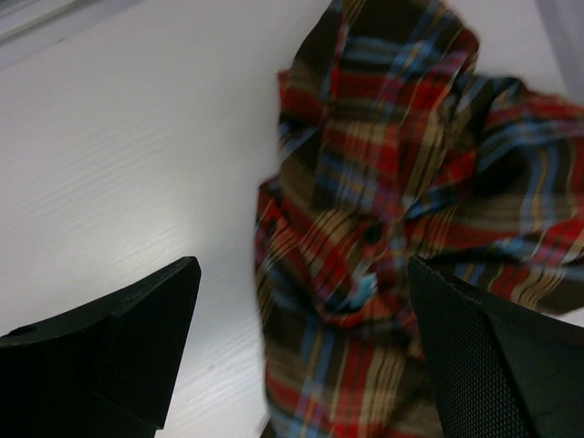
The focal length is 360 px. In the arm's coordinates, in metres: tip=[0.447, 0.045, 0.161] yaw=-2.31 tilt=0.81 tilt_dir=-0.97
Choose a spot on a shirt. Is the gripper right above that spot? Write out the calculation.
Shirt: pixel (401, 227)
Spot straight below the gripper: (261, 230)
Gap right in the picture ≈ 0.101 m
Gap up in the picture ≈ 0.002 m
Picture right, in the arm's axes = (cos(yaw), sin(yaw)) = (cos(-2.31), sin(-2.31)) = (-0.674, -0.739)
Picture up, in the arm's axes = (-sin(yaw), cos(yaw)) = (0.739, -0.674)
Move = gap right × picture right + gap up × picture up = 0.101 × (-0.674, -0.739) + 0.002 × (0.739, -0.674) = (-0.067, -0.076) m
New position = tip + move = (0.447, 0.045) + (-0.067, -0.076) = (0.380, -0.031) m
Length of the move = √((-0.067)² + (-0.076)²) = 0.101 m
Lined up (within 0.02 m)? 0.101 ≥ 0.02, so no
